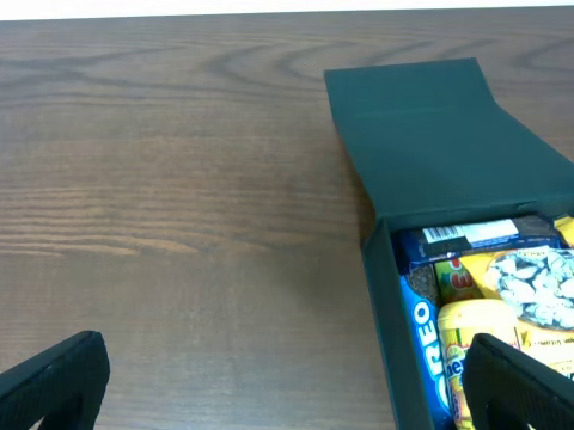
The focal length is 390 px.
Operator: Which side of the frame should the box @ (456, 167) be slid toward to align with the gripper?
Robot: left
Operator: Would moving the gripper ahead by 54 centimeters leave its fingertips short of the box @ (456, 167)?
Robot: nope
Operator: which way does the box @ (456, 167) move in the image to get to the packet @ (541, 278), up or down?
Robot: down
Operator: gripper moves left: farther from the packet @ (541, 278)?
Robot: yep
